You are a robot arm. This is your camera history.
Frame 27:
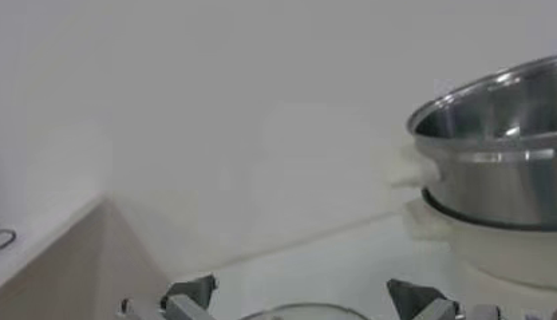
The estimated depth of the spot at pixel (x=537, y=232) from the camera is 31.6 centimeters.
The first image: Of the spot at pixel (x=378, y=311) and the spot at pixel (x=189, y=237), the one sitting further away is the spot at pixel (x=189, y=237).
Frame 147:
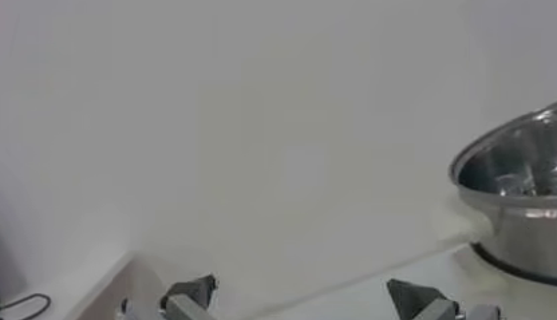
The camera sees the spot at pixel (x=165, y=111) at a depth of 74.1 centimeters.
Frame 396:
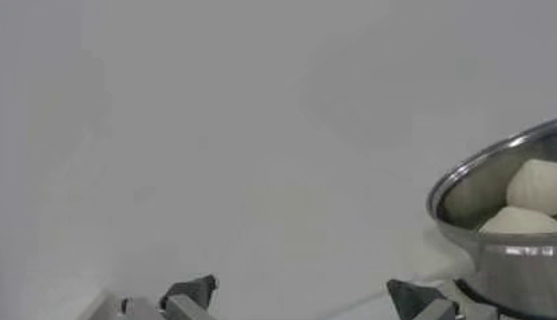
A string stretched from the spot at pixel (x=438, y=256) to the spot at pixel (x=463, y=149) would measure 38.3 centimeters.
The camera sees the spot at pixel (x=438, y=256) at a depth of 37.3 centimeters.
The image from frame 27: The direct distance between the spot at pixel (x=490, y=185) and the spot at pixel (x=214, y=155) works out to 51.9 centimeters.
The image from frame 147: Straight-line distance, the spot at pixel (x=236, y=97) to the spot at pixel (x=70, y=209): 36.2 centimeters.
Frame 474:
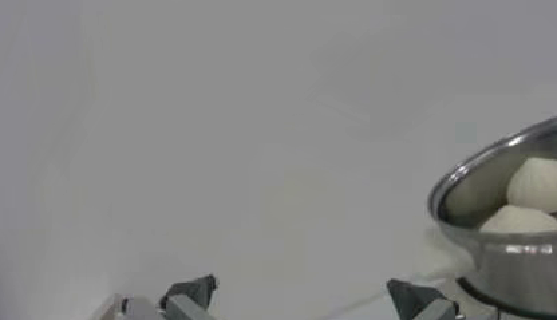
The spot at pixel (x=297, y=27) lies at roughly 69.5 centimeters from the camera.
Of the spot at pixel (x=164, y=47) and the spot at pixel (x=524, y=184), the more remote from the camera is the spot at pixel (x=164, y=47).
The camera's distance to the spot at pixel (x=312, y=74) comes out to 70.5 centimeters.
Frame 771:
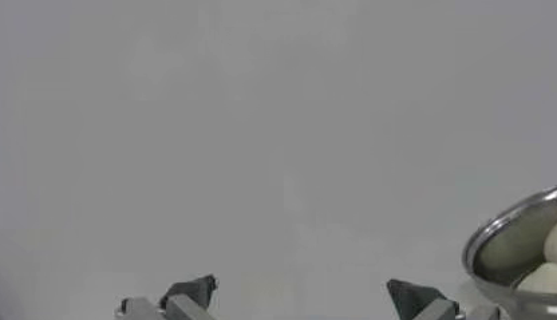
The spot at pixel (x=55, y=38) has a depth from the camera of 74.9 centimeters.
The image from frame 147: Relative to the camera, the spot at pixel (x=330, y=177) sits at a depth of 74.1 centimeters.
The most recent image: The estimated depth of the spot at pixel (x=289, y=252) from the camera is 72.6 centimeters.
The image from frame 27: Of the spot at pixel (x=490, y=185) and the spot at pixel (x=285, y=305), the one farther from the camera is the spot at pixel (x=285, y=305).
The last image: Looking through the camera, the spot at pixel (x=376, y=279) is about 71.5 centimeters away.
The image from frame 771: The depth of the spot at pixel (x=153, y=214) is 74.4 centimeters.
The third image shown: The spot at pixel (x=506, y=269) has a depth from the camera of 31.9 centimeters.
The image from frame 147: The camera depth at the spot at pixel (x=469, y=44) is 68.4 centimeters.
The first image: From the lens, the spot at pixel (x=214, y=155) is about 77.4 centimeters away.
